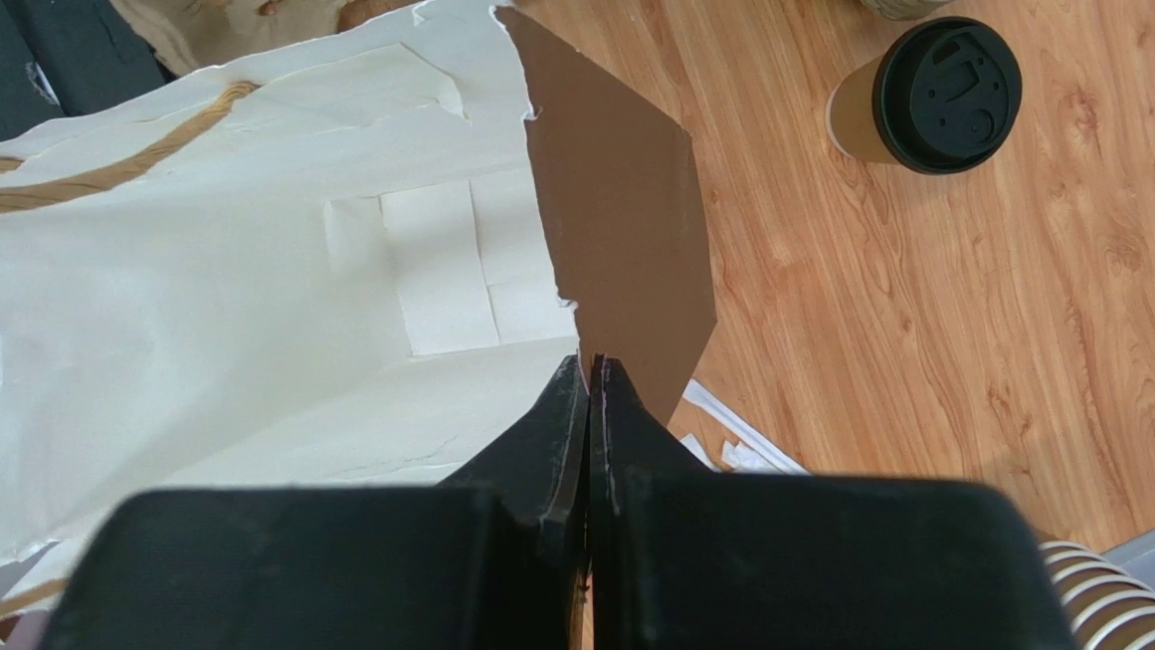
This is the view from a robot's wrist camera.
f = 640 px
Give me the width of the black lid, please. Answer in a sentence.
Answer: For the black lid, the width is 3.3 inches.
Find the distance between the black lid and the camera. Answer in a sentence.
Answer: Seen from the camera, the black lid lies at a depth of 14.1 inches.
